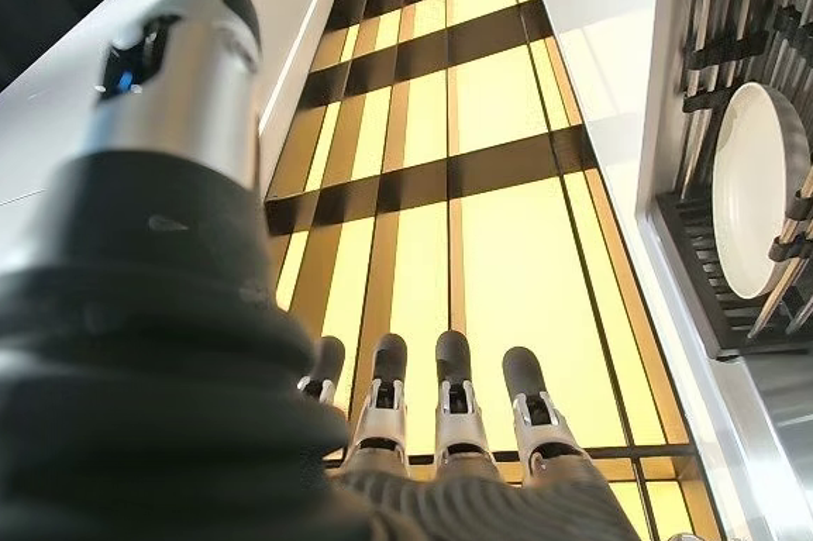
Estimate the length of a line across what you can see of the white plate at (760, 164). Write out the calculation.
Actual span ≈ 19.0 cm
Endpoints: (730, 287), (779, 93)
Apparent span = √((779 - 730)² + (287 - 93)²) = 200 px
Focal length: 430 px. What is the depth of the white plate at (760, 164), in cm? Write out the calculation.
Depth = focal length · actual span / apparent span = 430 · 19.0 / 200 = 40.9 cm
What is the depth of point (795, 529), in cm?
35.3
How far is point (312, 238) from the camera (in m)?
1.01
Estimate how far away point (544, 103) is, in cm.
92.7
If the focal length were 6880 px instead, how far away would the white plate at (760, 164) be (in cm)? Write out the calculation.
Depth = focal length · actual span / apparent span = 6880 · 19.0 / 200 = 653.6 cm
